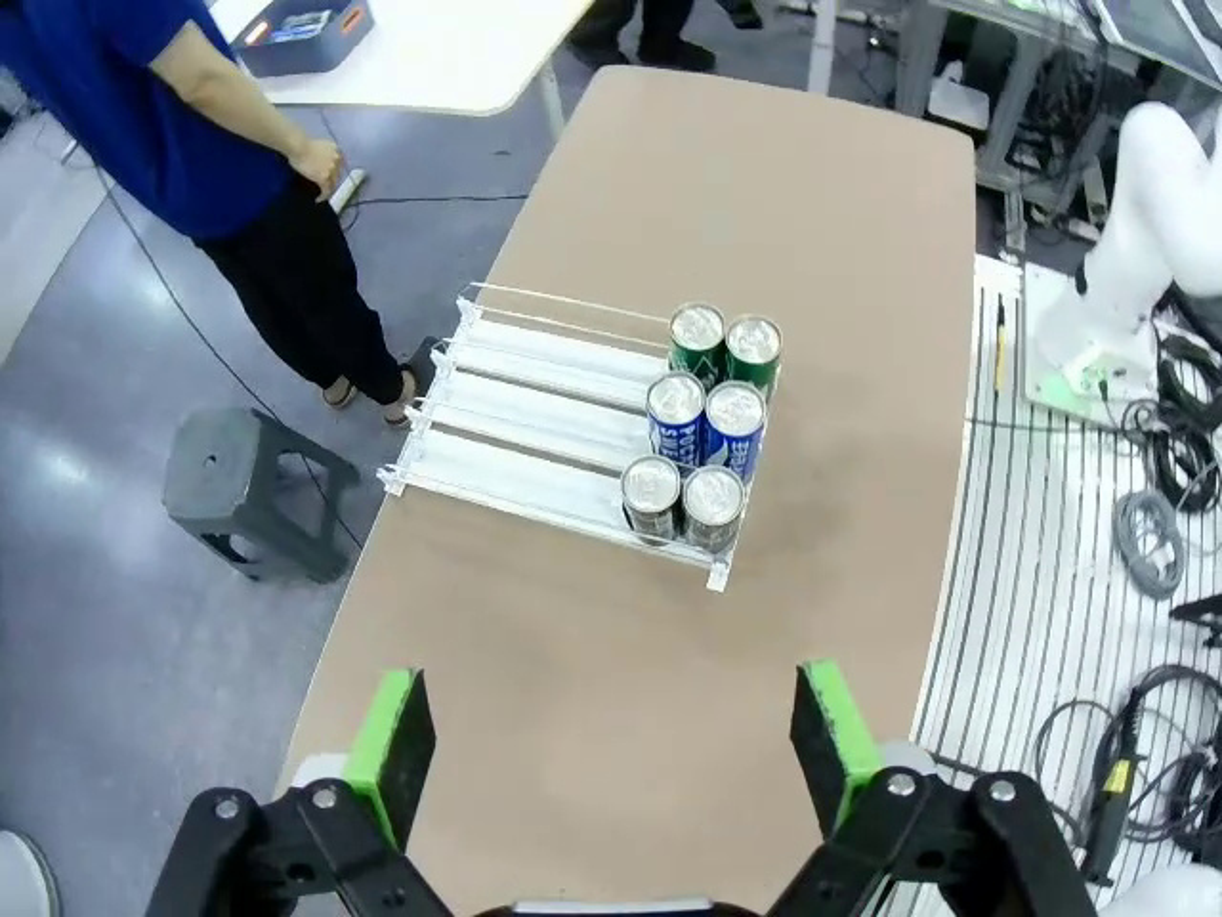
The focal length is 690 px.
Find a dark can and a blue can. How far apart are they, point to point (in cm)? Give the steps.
Dark can: at (715, 497), depth: about 56.9 cm
Blue can: at (736, 411), depth: about 57.7 cm
Gap across the image: about 7.5 cm
Depth gap = 57.7 - 56.9 = 0.8 cm
Distance = sqrt(gap across the image^2 + depth gap^2) = sqrt(7.5^2 + 0.8^2) = 7.5 cm
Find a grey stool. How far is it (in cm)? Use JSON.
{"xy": [222, 476], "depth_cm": 132.1}
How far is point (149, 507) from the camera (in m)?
1.782
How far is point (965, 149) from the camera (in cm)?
85.8
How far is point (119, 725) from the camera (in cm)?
151.8
